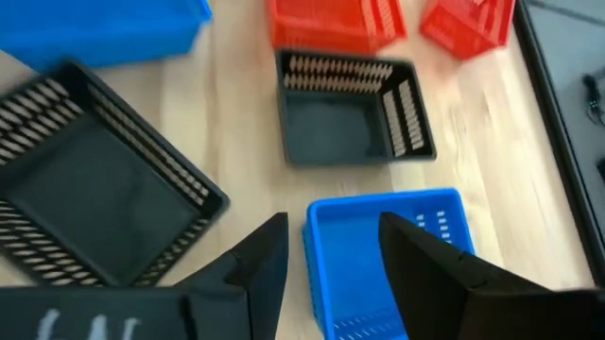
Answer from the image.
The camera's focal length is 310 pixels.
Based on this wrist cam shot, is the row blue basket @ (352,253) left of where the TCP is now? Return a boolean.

false

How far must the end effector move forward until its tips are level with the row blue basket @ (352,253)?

approx. 154 mm

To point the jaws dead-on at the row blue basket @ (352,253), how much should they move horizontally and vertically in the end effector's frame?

right 33 mm / down 121 mm

